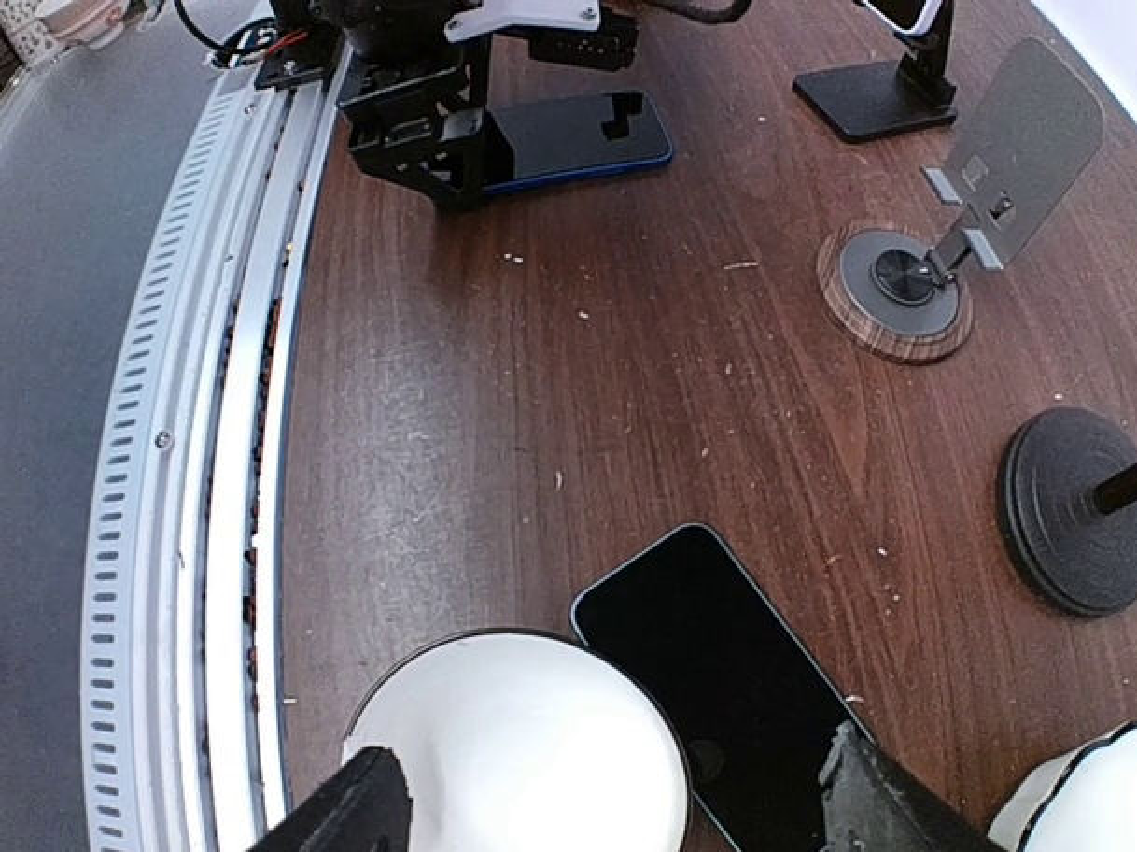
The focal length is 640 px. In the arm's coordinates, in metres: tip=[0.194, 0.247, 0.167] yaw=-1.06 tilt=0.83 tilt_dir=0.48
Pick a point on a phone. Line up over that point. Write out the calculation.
Phone: at (678, 617)
Going straight down, the gripper lands at: (609, 749)
Gap right in the picture ≈ 0.029 m
Gap up in the picture ≈ 0.050 m
Picture right, in the arm's axes = (cos(yaw), sin(yaw)) = (cos(-1.06), sin(-1.06)) = (0.489, -0.872)
Picture up, in the arm's axes = (-sin(yaw), cos(yaw)) = (0.872, 0.489)
Move = gap right × picture right + gap up × picture up = 0.029 × (0.489, -0.872) + 0.050 × (0.872, 0.489) = (0.058, -0.001) m
New position = tip + move = (0.194, 0.247) + (0.058, -0.001) = (0.252, 0.246) m
Length of the move = √(0.058² + (-0.001)²) = 0.058 m
Lined up already (within 0.02 m)? 0.058 ≥ 0.02, so no
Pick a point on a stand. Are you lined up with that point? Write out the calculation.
Stand: at (1076, 490)
Going straight down, the gripper lands at: (609, 749)
Gap right in the picture ≈ 0.234 m
Gap up in the picture ≈ 0.092 m
Picture right, in the arm's axes = (cos(yaw), sin(yaw)) = (cos(-1.06), sin(-1.06)) = (0.489, -0.872)
Picture up, in the arm's axes = (-sin(yaw), cos(yaw)) = (0.872, 0.489)
Move = gap right × picture right + gap up × picture up = 0.234 × (0.489, -0.872) + 0.092 × (0.872, 0.489) = (0.195, -0.159) m
New position = tip + move = (0.194, 0.247) + (0.195, -0.159) = (0.389, 0.088) m
Length of the move = √(0.195² + (-0.159)²) = 0.252 m
Lined up (within 0.02 m)? 0.252 ≥ 0.02, so no
